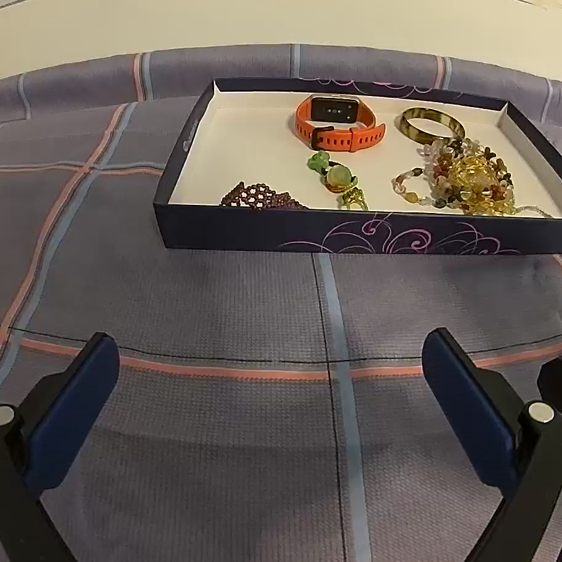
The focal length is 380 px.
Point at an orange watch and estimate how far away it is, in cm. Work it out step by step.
Position in the image: (319, 107)
Endpoints: (294, 120), (385, 127)
Size in the image = sqrt((385 - 294)^2 + (127 - 120)^2) = 91 px
Actual size ≈ 7.1 cm
Depth = focal length * actual size / size in the image = 380 * 7.1 / 91 = 29.6 cm
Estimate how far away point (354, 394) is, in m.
0.146
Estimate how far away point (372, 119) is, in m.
0.291
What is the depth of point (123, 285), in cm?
18.8
